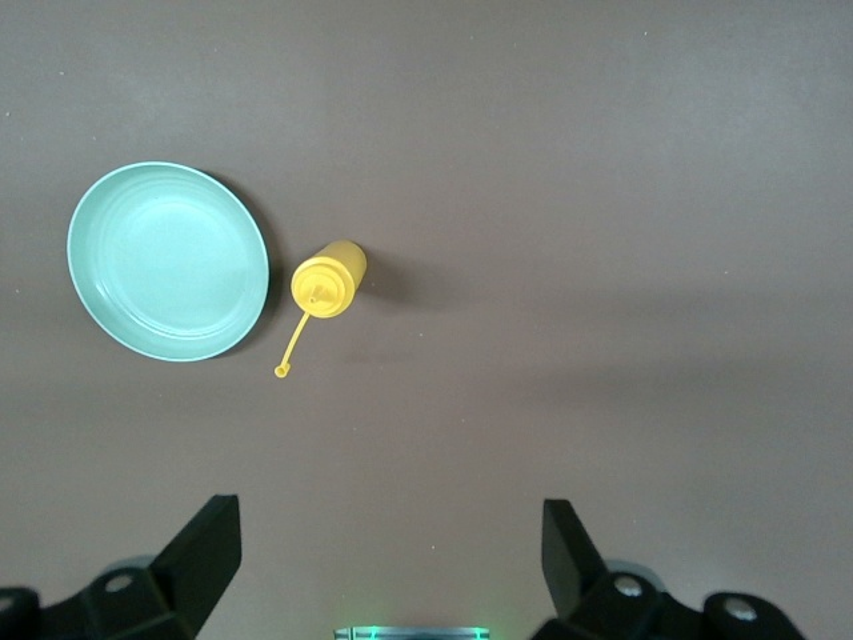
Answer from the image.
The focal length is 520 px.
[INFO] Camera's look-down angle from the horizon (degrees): 74
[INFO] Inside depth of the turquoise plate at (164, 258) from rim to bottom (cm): 2.0
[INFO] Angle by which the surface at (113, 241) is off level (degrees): 14
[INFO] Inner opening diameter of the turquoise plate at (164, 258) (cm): 18.7
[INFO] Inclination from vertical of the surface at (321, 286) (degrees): 83
